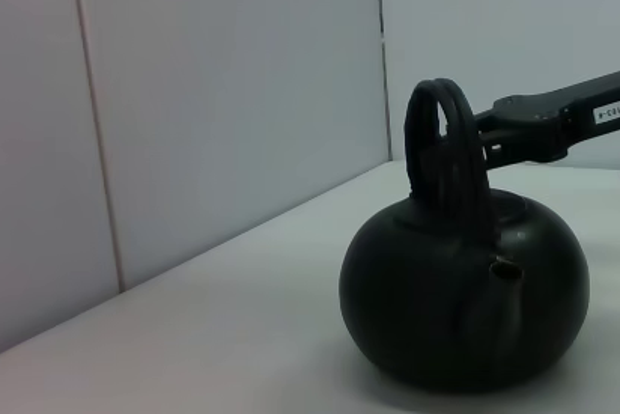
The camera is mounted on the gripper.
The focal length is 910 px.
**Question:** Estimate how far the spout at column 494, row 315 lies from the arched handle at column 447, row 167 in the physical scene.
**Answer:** roughly 7.4cm

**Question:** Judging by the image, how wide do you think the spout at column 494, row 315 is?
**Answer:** roughly 2.5cm

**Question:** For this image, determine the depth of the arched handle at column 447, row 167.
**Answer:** roughly 44.1cm

